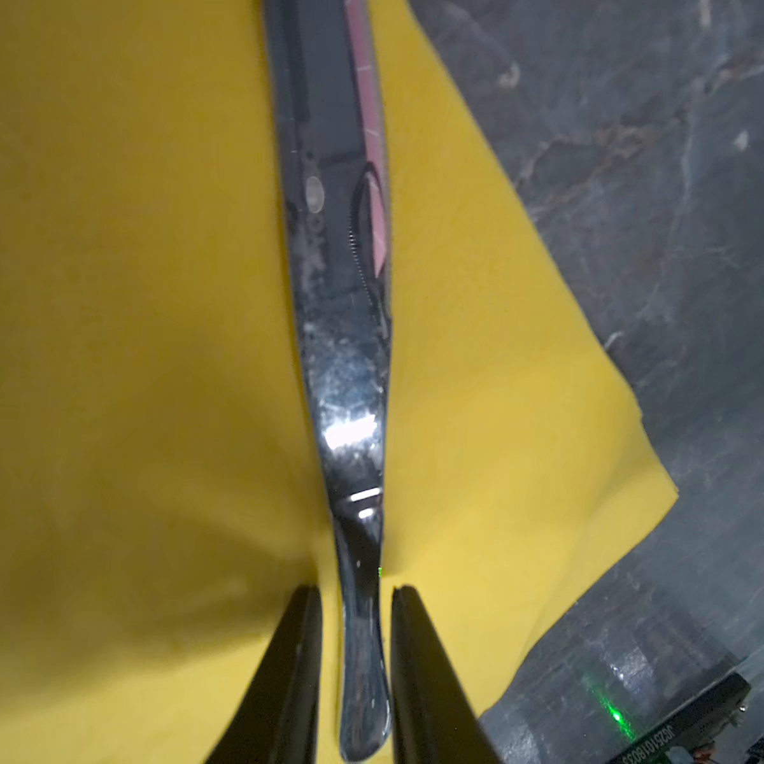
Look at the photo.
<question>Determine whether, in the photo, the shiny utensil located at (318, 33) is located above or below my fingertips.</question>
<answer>The shiny utensil located at (318, 33) appears above the fingertips in the photo.</answer>
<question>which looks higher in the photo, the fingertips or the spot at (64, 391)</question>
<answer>In the photo, the spot at (64, 391) appears higher than the fingertips.</answer>
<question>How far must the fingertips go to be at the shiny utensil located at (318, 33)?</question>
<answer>9.8 cm away.</answer>
